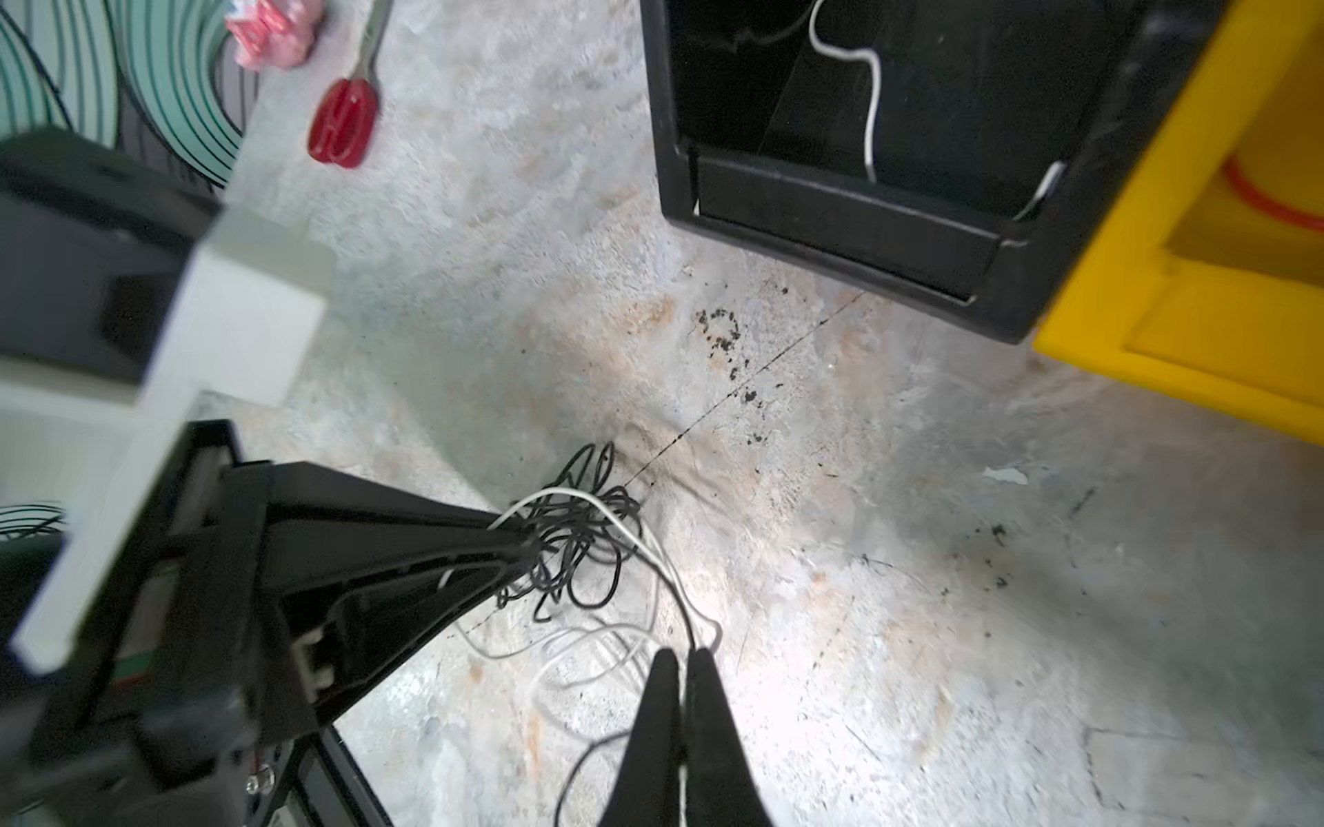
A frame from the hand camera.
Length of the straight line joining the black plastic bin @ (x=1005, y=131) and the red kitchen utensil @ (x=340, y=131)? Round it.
38 centimeters
